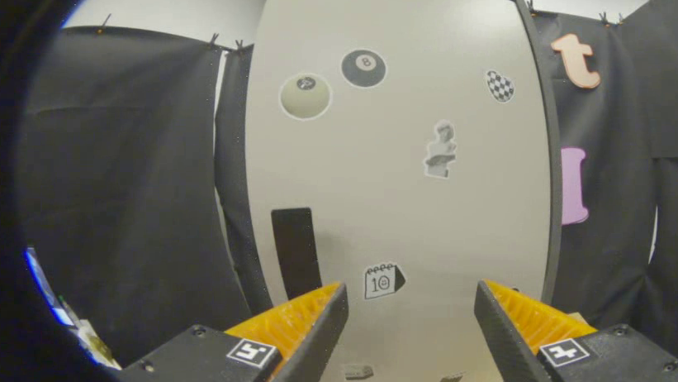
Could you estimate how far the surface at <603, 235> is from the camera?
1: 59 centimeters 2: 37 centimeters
1
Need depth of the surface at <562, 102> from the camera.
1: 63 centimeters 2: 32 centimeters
1
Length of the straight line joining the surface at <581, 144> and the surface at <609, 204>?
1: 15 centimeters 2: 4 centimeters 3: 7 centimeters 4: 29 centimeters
4
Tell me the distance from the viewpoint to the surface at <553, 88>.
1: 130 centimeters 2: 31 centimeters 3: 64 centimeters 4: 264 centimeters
3
